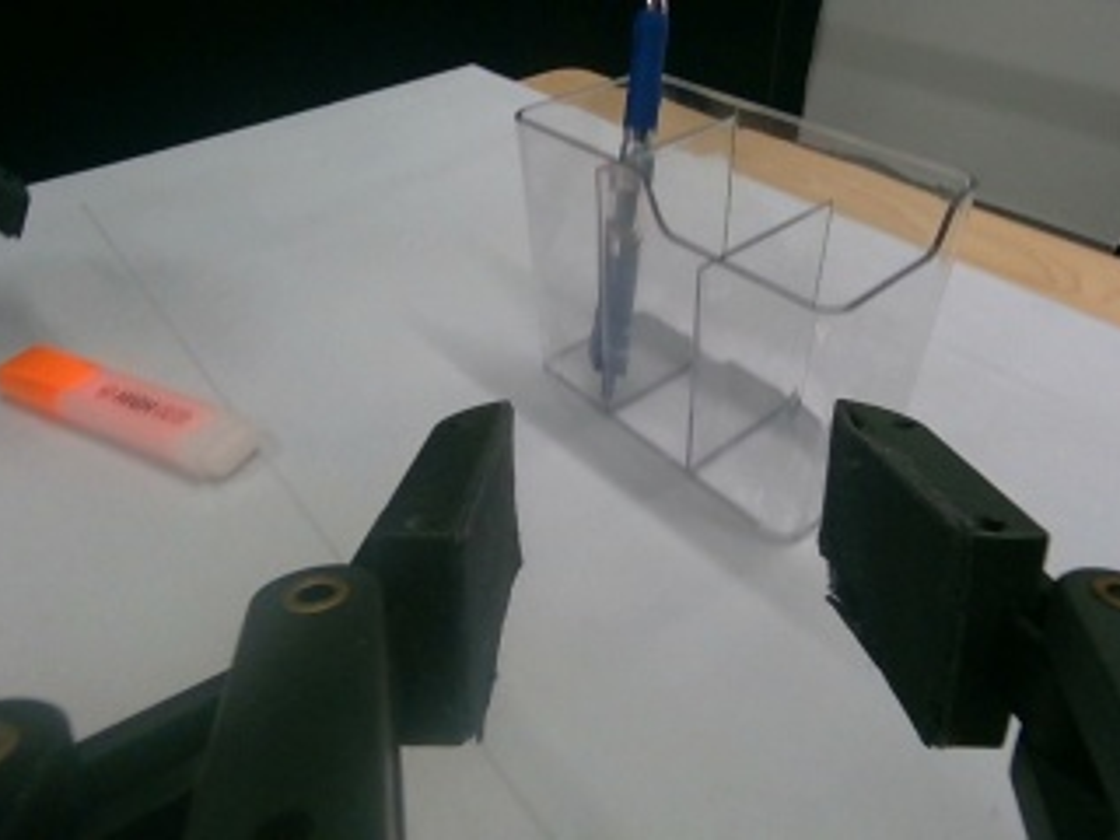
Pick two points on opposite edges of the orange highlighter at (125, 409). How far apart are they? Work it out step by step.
True size ≈ 2.5 cm
Opposite edges: (112, 443), (138, 378)
Size in the image = √((138 - 112)² + (443 - 378)²) = 70 px
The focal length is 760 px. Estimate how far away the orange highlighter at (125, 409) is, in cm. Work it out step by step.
Distance from the camera = focal length · true size / size in the image = 760 · 2.5 / 70 = 27.1 cm
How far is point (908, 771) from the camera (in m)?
0.182
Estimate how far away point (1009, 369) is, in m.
0.295
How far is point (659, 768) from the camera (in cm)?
18.5
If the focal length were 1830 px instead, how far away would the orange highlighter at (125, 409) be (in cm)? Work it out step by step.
Distance from the camera = focal length · true size / size in the image = 1830 · 2.5 / 70 = 65.4 cm
